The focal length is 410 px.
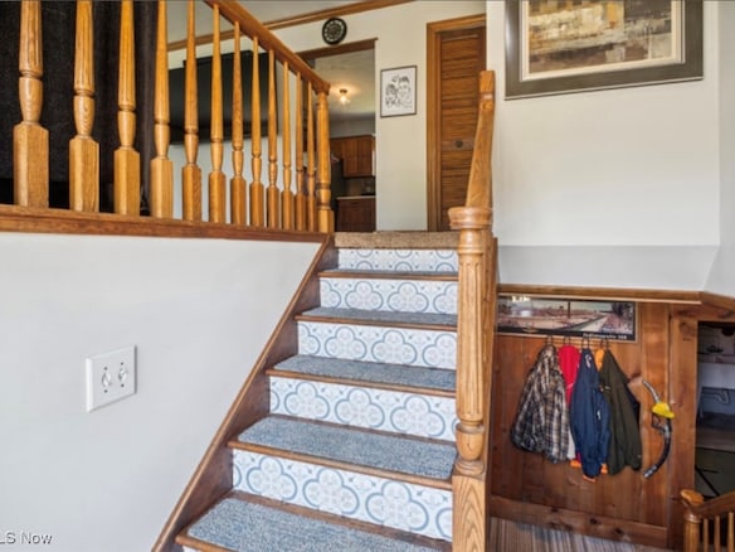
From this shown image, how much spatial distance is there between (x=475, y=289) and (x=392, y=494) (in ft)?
2.25

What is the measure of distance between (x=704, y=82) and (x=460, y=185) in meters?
1.72

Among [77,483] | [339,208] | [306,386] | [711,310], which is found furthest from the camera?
[339,208]

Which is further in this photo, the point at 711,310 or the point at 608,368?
the point at 608,368

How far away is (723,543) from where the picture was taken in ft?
9.84

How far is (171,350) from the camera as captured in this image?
122 centimetres

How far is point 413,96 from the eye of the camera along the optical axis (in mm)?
3453

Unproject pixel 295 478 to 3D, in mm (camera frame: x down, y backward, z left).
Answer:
(671, -1369, 238)

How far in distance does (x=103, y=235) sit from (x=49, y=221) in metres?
0.13

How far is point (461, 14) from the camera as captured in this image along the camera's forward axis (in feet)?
10.8

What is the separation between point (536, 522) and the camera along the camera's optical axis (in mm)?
3114

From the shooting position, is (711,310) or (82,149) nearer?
(82,149)

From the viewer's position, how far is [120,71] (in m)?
1.07

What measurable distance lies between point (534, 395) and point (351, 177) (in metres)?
4.10

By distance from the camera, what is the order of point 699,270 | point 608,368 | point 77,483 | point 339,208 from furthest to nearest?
1. point 339,208
2. point 608,368
3. point 699,270
4. point 77,483

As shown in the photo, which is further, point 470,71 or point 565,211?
point 470,71

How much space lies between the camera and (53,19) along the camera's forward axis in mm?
1068

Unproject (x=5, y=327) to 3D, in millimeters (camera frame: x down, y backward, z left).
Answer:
(97, -801, 684)

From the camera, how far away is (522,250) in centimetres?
234

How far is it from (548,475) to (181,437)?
9.55 feet

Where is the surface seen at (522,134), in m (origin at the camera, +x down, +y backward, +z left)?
(-0.79, -2.26, -0.87)

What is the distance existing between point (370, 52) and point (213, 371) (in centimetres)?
381

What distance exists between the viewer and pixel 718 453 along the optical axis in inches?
160
